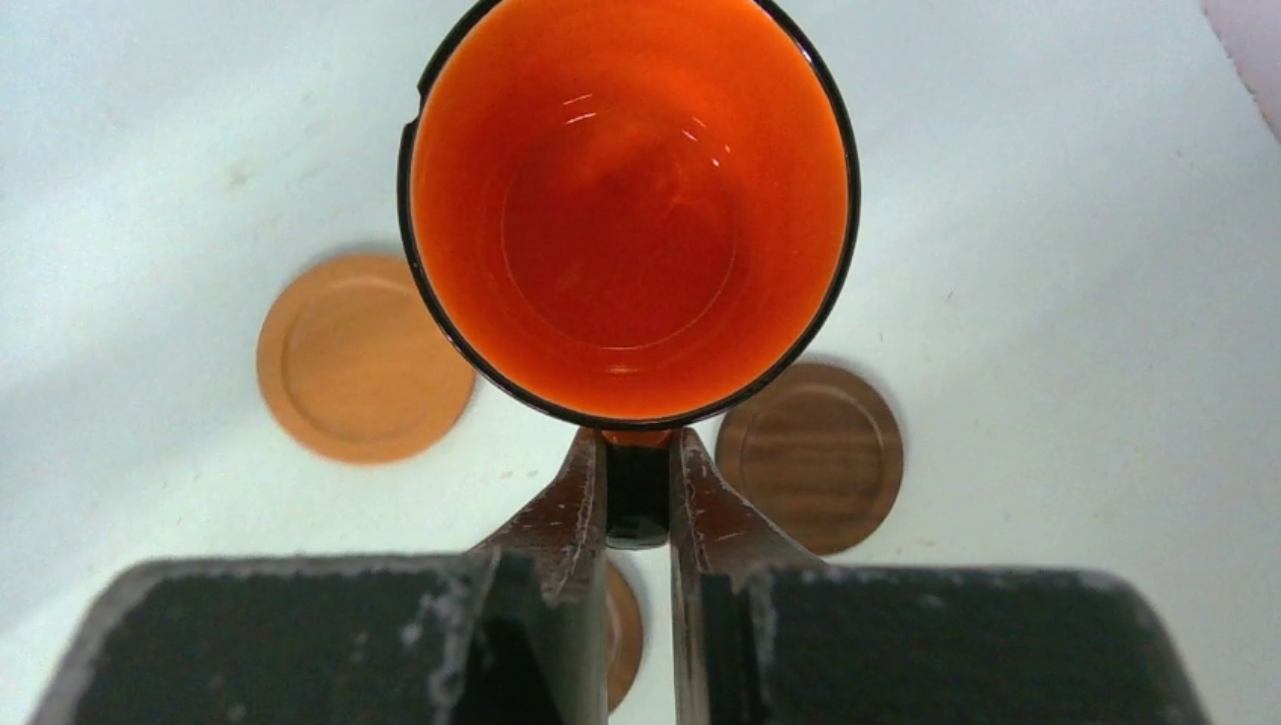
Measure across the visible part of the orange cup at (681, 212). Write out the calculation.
Real size ≈ 8.3 cm
Opposite edges: (410, 212), (848, 212)
Size in pixels = 848 − 410 = 438 px
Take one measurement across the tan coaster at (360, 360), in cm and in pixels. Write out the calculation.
Real size ≈ 9.0 cm
Opposite edges: (297, 277), (413, 455)
Size in pixels = √((413 − 297)² + (455 − 277)²) = 212 px
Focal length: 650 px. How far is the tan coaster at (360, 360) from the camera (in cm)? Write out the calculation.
Depth = focal length × real size ÷ size in pixels = 650 × 9.0 ÷ 212 = 27.6 cm
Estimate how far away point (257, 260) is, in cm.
27.6
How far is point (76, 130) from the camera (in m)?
0.269
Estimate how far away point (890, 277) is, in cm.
31.3
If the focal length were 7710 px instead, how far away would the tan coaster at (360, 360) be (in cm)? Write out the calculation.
Depth = focal length × real size ÷ size in pixels = 7710 × 9.0 ÷ 212 = 327.3 cm
